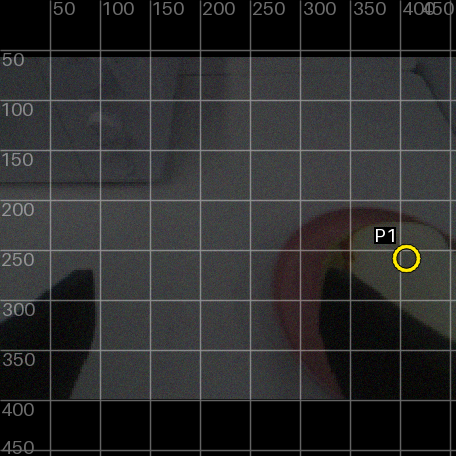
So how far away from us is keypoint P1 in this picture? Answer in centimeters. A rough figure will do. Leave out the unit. 36
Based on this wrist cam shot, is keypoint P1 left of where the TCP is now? Nope.
